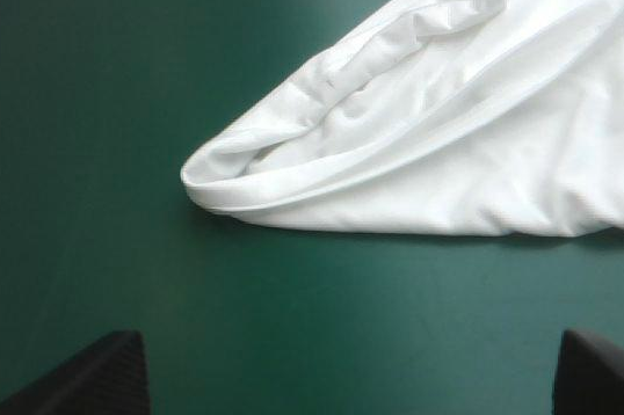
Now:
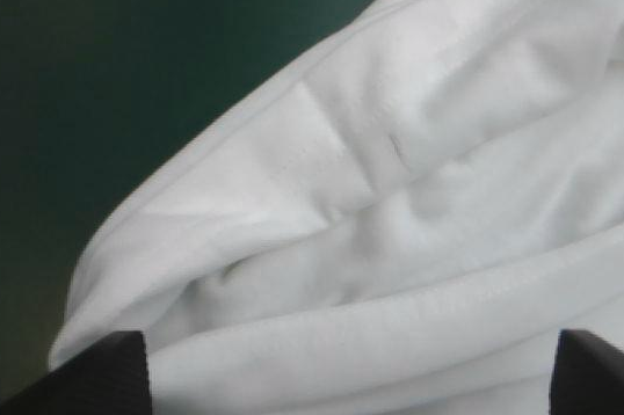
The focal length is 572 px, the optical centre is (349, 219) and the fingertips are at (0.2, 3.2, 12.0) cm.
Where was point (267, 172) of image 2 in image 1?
[276, 114]
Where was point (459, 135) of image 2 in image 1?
[358, 72]
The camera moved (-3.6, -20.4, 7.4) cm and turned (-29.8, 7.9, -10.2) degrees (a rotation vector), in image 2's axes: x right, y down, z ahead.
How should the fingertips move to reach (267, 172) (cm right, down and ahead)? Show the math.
Same point in image 1: (276, 114)
Lens distortion: small
With the camera's turn undone = (276, 114) rotated by (29.8, -7.9, 10.2) degrees = (217, -299)
Parallax in y = -299 - 172 = -471 px
Pixels from centre = -299 - 219 = -518 px
Depth = (focal length * move down - pixels from centre * move ahead) / parallax = (572 * (-20.4) - (-518) * 7.4) / (-471) = (-11668.8 - (-3833.2)) / (-471) = -7835.6 / (-471) = 16.6 cm
Right of the camera = (x - centre x) * depth / focal length = (267 - 349) * 16.6 / 572 = -2.4 cm
Down from the camera = (y - centre y) * depth / focal length = (172 - 219) * 16.6 / 572 = -1.4 cm
From the fingertips = (right, down, depth) - fingertips = (-2.4, -1.4, 16.6) - (0.2, 3.2, 12.0) = (-2.6, -4.6, 4.6) cm
Between the fingers? no
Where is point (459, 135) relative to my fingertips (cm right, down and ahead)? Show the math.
Same point in image 1: (358, 72)
Lens distortion: small
With the camera's turn undone = (358, 72) rotated by (29.8, -7.9, 10.2) degrees = (335, -340)
Parallax in y = -340 - 135 = -475 px
Pixels from centre = -340 - 219 = -559 px
Depth = (focal length * move down - pixels from centre * move ahead) / parallax = (572 * (-20.4) - (-559) * 7.4) / (-475) = (-11668.8 - (-4136.6)) / (-475) = -7532.2 / (-475) = 15.9 cm
Right of the camera = (x - centre x) * depth / focal length = (459 - 349) * 15.9 / 572 = 3.1 cm
Down from the camera = (y - centre y) * depth / focal length = (135 - 219) * 15.9 / 572 = -2.3 cm
From the fingertips = (right, down, depth) - fingertips = (3.1, -2.3, 15.9) - (0.2, 3.2, 12.0) = (2.9, -5.5, 3.9) cm
Between the fingers? no
